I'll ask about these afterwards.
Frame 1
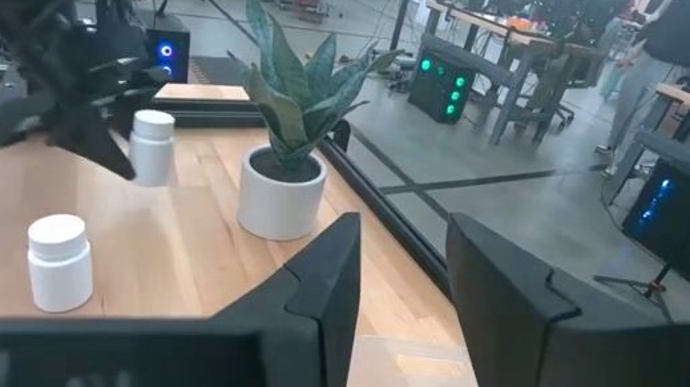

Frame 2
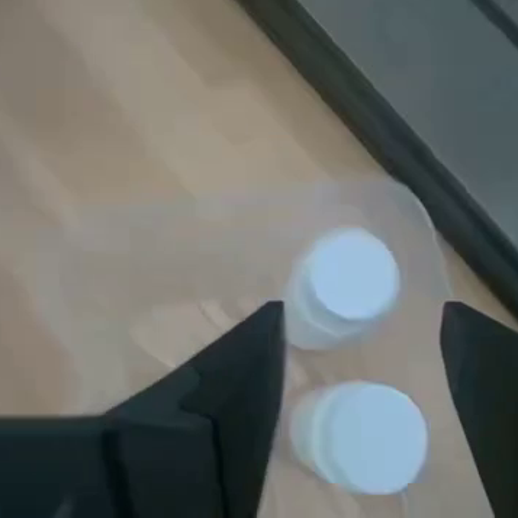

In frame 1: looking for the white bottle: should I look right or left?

left

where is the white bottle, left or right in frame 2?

right

